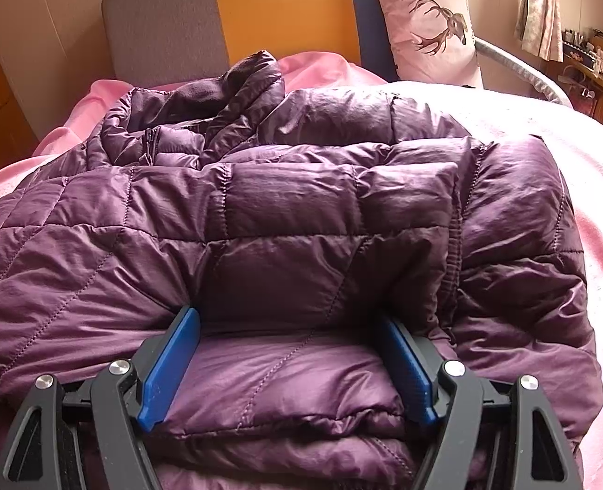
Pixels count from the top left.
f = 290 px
the spot at pixel (274, 378) further than 0.15m from cam
(Y/N)
N
Which of the spot at pixel (97, 157) and the spot at pixel (231, 377) is at the front, depth-wise? Answer in a sentence.
The nearer one is the spot at pixel (231, 377).
The spot at pixel (264, 214) or the spot at pixel (300, 83), which one's closer? Answer in a sentence.
The spot at pixel (264, 214) is nearer the lens.
I'm checking: the spot at pixel (421, 223) further than 0.04m from the camera? (Y/N)
Y
Can you tell how far the spot at pixel (373, 314) is from the camera? Tell me briefly.
Roughly 0.099m from the viewpoint.
